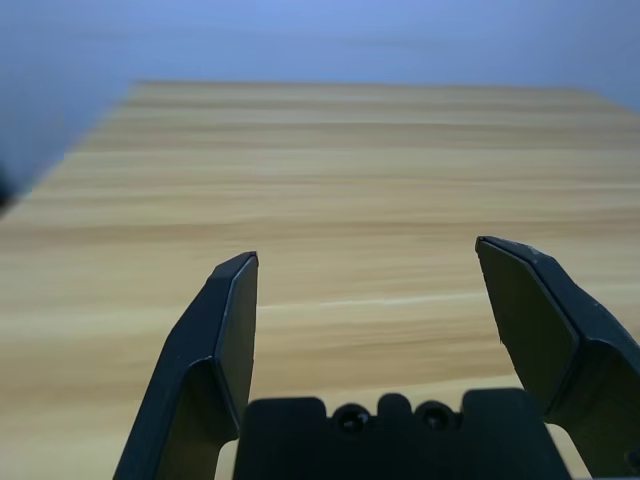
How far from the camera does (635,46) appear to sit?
2.760ft

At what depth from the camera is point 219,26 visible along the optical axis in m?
0.78

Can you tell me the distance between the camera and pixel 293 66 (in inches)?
32.62

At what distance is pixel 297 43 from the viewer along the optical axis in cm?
80.4

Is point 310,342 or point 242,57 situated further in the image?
point 242,57

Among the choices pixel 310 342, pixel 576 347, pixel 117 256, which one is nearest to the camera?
pixel 576 347

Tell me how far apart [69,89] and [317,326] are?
0.84 metres

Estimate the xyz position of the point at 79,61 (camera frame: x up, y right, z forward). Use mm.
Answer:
(370, -491, 808)

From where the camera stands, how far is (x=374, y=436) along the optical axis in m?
0.06

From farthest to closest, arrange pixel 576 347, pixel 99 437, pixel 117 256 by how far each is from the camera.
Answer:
pixel 117 256 > pixel 99 437 > pixel 576 347

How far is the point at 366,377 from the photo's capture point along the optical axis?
0.908 ft

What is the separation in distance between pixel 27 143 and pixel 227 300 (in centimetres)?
106.2

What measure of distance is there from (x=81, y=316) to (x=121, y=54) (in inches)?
27.42

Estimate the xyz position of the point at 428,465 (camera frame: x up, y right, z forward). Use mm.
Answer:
(-31, 15, 54)

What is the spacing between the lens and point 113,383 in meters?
0.26

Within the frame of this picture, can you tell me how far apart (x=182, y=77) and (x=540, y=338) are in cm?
89.3

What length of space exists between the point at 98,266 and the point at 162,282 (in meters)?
0.07

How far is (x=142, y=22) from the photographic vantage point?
2.527 ft

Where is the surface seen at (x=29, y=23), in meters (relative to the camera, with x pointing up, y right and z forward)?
(0.425, -0.563, 0.770)

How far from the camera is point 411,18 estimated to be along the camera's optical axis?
78.8 centimetres

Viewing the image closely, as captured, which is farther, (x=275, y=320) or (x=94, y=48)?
(x=94, y=48)

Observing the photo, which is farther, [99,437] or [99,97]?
[99,97]
